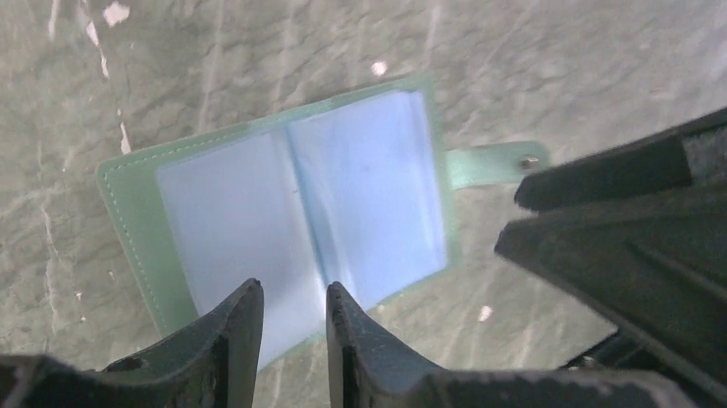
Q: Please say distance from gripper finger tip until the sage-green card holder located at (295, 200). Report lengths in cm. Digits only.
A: 4.5
